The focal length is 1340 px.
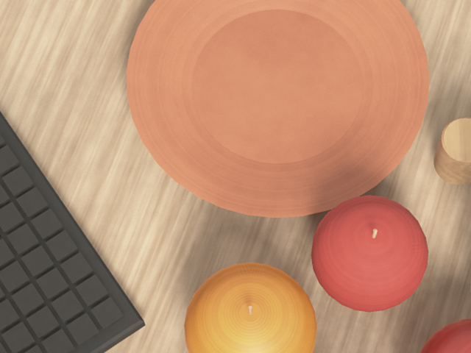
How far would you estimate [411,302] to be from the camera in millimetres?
897

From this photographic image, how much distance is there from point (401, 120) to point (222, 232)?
5.78 inches

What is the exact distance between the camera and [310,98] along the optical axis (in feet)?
3.113

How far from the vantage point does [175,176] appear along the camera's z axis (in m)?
0.912

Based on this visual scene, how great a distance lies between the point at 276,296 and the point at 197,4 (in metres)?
0.252

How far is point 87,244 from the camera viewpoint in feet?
2.955

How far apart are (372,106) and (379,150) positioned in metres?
0.037

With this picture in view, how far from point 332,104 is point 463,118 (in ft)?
0.323

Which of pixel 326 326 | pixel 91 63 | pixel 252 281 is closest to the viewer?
pixel 252 281

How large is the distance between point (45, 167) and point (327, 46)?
219mm

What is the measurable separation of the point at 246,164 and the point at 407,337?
162mm

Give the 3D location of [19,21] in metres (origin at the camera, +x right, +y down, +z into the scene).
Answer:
(-0.158, -0.114, 0.979)

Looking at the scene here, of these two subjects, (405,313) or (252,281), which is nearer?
(252,281)

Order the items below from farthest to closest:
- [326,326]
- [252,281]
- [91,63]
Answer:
1. [91,63]
2. [326,326]
3. [252,281]

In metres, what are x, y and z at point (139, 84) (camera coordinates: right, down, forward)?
(-0.068, -0.065, 0.940)

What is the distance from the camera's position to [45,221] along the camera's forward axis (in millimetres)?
904

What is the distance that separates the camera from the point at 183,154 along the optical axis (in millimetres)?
924

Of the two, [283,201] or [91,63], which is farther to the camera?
[91,63]

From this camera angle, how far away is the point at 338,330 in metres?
0.891

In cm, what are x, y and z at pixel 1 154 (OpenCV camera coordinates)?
(-16.2, -1.5, 92.2)

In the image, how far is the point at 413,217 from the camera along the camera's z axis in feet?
2.834

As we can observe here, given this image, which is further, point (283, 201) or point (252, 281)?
point (283, 201)

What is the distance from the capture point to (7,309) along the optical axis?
0.882 metres
